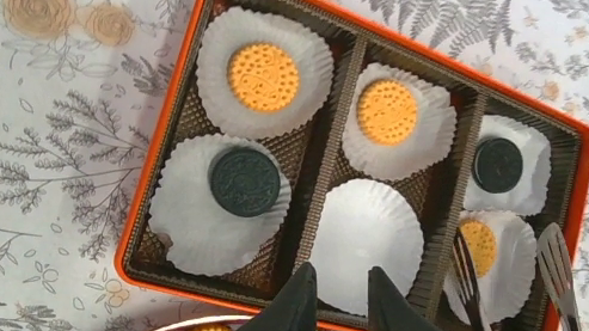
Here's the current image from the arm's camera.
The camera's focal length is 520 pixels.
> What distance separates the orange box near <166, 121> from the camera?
11.4 in
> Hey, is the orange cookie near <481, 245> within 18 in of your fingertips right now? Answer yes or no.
yes
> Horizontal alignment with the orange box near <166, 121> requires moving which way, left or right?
left
